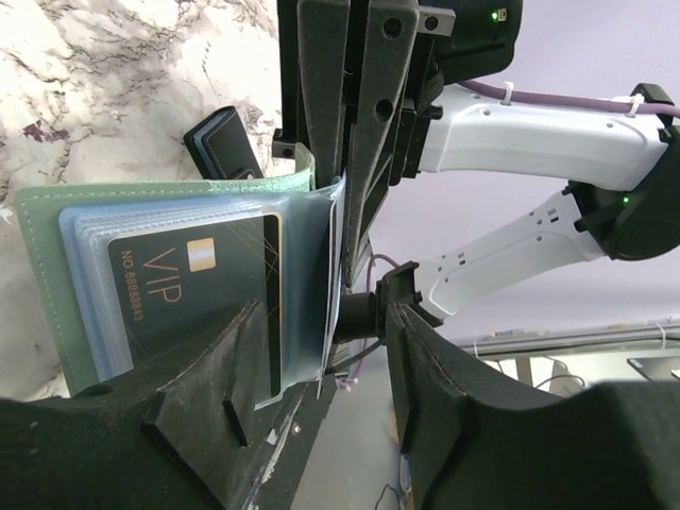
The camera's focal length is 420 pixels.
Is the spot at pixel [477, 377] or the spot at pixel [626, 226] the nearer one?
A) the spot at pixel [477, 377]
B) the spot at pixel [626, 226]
A)
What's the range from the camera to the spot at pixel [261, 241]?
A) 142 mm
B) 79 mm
A)
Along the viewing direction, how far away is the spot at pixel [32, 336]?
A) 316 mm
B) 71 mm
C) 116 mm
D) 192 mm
D)
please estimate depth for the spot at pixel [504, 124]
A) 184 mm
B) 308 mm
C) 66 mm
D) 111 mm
B)
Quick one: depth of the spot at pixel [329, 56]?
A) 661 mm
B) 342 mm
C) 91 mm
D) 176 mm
D)
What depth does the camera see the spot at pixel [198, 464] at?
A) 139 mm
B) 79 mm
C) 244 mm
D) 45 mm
B)
